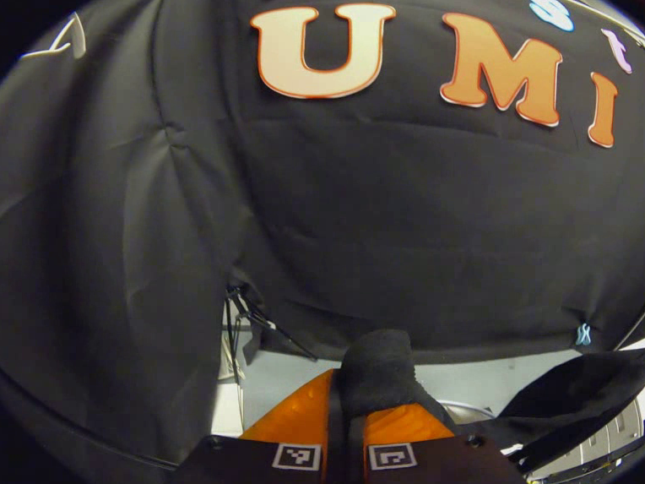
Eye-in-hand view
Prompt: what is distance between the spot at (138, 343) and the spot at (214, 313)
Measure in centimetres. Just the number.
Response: 31.2

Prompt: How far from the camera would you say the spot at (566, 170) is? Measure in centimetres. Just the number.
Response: 45.6

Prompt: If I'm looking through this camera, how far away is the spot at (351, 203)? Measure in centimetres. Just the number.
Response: 70.3

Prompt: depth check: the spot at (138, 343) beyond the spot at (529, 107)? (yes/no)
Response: yes

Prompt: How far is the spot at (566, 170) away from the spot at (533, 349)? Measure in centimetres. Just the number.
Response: 100.2

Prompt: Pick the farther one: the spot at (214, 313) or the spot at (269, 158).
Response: spot at (214, 313)

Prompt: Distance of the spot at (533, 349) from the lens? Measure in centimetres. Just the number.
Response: 90.7

